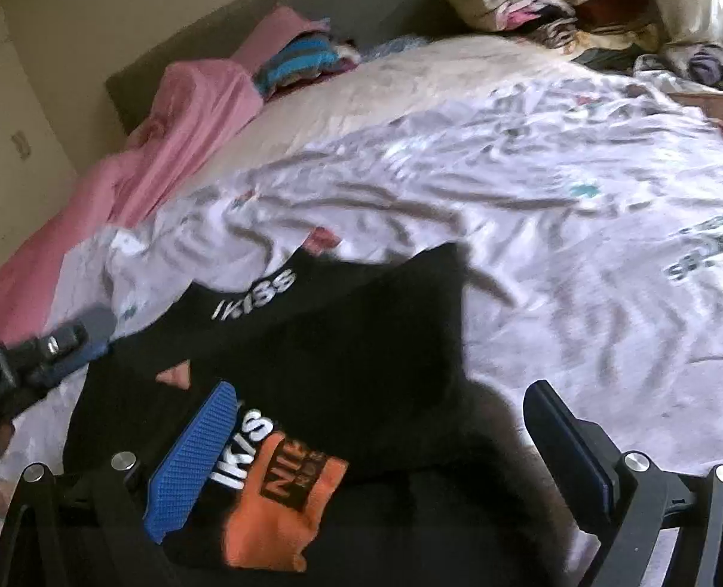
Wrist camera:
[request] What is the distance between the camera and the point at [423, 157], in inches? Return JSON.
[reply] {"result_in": 18.2}
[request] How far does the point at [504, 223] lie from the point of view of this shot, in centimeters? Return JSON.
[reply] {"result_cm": 31.7}
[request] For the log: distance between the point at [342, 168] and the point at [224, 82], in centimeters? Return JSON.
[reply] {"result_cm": 109.5}
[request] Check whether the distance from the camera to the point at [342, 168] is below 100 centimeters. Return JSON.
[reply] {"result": true}
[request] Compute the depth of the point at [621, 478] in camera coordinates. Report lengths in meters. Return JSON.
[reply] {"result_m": 0.060}
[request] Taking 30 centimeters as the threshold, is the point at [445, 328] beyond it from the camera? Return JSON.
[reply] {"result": false}
